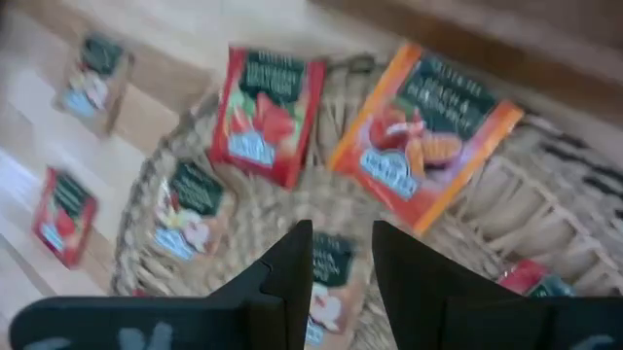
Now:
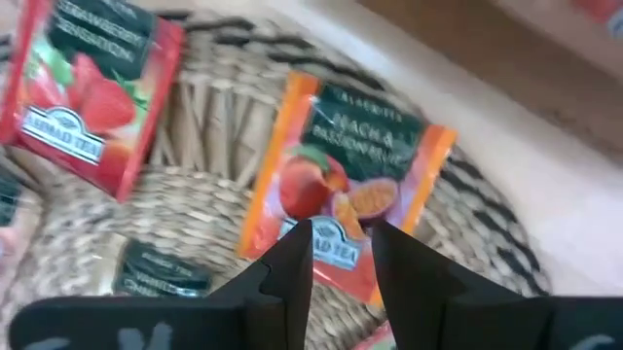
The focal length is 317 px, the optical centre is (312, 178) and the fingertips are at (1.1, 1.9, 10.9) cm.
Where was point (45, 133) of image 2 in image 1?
[239, 151]
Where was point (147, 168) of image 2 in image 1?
[304, 168]
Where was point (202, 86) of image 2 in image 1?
[340, 103]
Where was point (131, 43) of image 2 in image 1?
[291, 80]
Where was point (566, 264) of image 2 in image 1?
out of view
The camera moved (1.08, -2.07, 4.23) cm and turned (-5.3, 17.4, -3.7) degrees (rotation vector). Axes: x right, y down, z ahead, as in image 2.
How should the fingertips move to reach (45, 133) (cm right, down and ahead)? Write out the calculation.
In image 1: (239, 151)
Lens distortion: small
Corrected for the turn = (239, 151) rotated by (5.3, -17.4, 3.7) degrees = (128, 107)
Disparity in x = 128 − 45 = 83 px
Pixels from centre = 128 − 312 = -184 px
Depth = (focal length × move right − pixels from centre × move ahead) / disparity = (317 × 1.08 − (-184) × 4.23) / 83 = (342.36 − (-778.32)) / 83 = 1120.68 / 83 = 13.5 cm
Right of the camera = (x − centre x) × depth / focal length = (45 − 312) × 13.5 / 317 = -11.4 cm
Down from the camera = (y − centre y) × depth / focal length = (133 − 178) × 13.5 / 317 = -1.9 cm
From the fingertips = (right, down, depth) − fingertips = (-11.4, -1.9, 13.5) − (1.1, 1.9, 10.9) = (-12.5, -3.8, 2.6) cm
If I closed now, would that point be between the fingertips? no
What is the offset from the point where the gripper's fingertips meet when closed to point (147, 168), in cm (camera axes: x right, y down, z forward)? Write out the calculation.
In image 1: (304, 168)
Lens distortion: small
Corrected for the turn = (304, 168) rotated by (5.3, -17.4, 3.7) degrees = (205, 133)
Disparity in x = 205 − 147 = 58 px
Pixels from centre = 205 − 312 = -107 px
Depth = (focal length × move right − pixels from centre × move ahead) / disparity = (317 × 1.08 − (-107) × 4.23) / 58 = (342.36 − (-452.61)) / 58 = 794.97 / 58 = 13.7 cm
Right of the camera = (x − centre x) × depth / focal length = (147 − 312) × 13.7 / 317 = -7.1 cm
Down from the camera = (y − centre y) × depth / focal length = (168 − 178) × 13.7 / 317 = -0.4 cm
From the fingertips = (right, down, depth) − fingertips = (-7.1, -0.4, 13.7) − (1.1, 1.9, 10.9) = (-8.2, -2.3, 2.8) cm
If I closed now, would that point be between the fingertips? no
